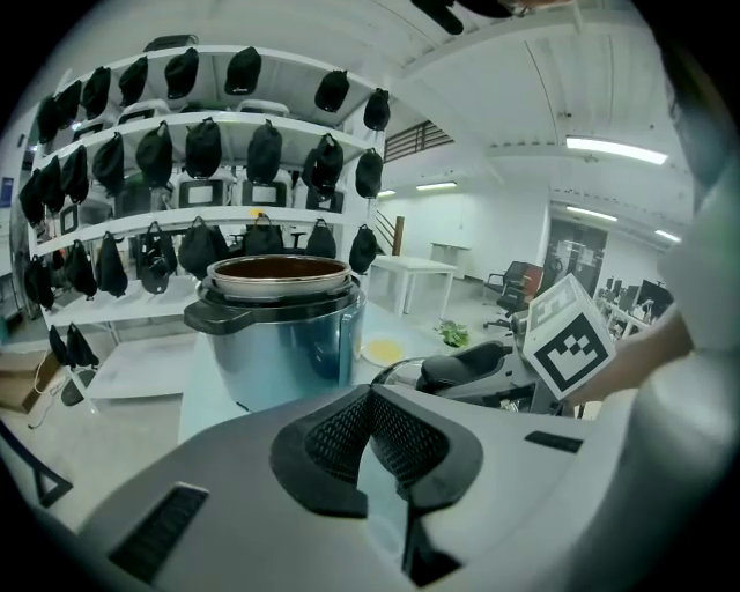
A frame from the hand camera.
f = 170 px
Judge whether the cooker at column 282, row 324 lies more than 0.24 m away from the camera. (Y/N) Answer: N
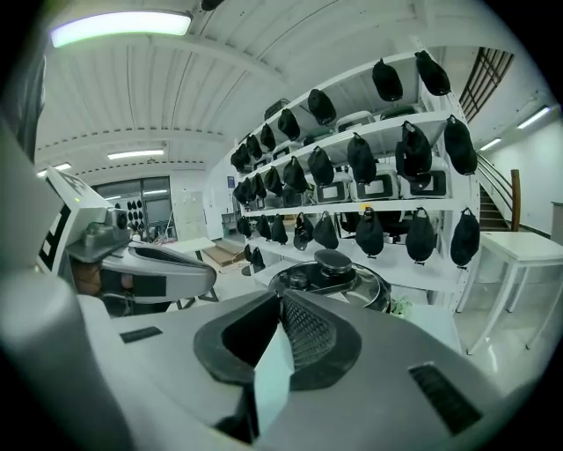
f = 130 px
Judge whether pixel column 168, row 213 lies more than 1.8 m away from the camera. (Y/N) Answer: Y
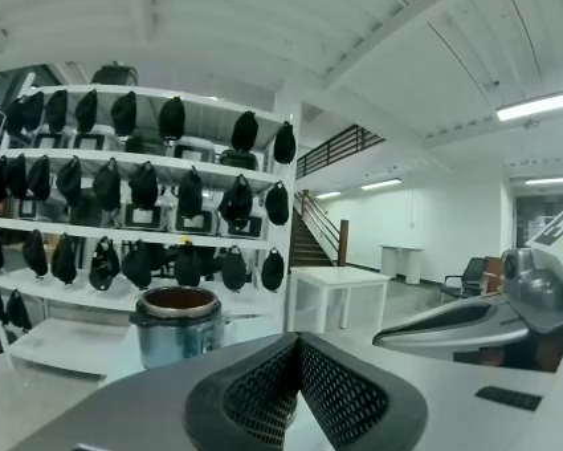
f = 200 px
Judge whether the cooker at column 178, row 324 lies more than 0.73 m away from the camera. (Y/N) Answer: N
